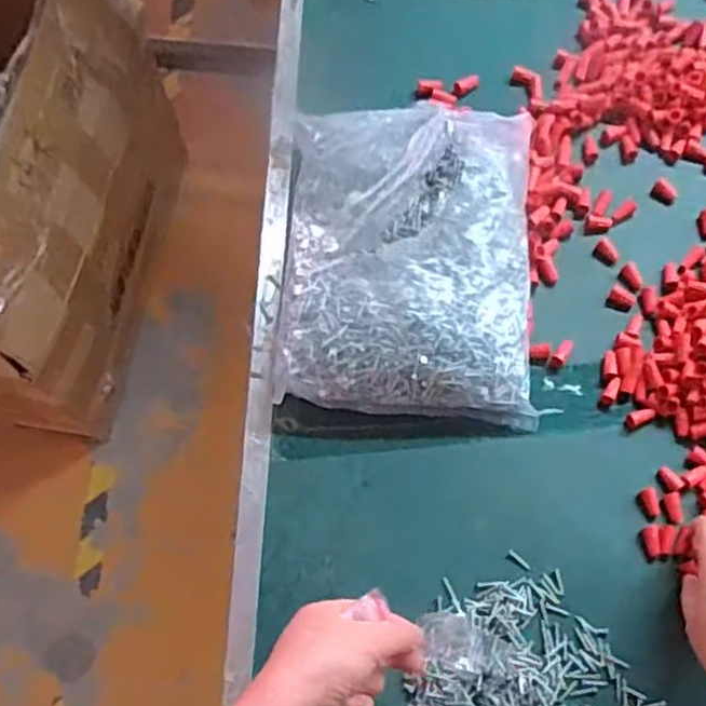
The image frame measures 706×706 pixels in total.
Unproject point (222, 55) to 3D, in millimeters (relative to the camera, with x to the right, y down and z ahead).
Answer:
(-259, -595, 1739)

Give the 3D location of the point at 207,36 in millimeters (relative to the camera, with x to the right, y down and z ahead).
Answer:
(-305, -667, 1837)

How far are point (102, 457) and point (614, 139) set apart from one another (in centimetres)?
107.1

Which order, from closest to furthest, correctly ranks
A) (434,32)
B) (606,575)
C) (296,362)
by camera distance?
(606,575)
(296,362)
(434,32)

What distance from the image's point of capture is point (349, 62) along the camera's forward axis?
0.757 metres

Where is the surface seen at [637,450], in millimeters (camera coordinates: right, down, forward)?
(228, 79, 583)

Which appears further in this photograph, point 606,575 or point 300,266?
point 300,266

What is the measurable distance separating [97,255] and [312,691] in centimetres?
97.9

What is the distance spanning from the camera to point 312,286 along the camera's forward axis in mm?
623

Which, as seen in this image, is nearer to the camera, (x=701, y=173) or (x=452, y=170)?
(x=452, y=170)

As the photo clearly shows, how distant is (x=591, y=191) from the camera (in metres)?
0.676

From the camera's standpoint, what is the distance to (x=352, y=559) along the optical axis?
0.562 metres

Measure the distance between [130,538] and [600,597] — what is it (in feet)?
3.308

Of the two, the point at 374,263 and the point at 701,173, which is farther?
the point at 701,173

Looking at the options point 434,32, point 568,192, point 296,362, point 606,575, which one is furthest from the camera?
point 434,32

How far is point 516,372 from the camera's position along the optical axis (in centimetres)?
58.6

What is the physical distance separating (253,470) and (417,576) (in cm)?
15.5

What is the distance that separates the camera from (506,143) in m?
0.649

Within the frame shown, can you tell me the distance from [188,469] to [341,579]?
87.3 centimetres

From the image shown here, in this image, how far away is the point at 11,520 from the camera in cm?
137.6

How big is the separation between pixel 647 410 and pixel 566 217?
0.608ft

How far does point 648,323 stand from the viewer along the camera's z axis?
621 mm

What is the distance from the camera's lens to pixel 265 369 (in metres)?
0.632
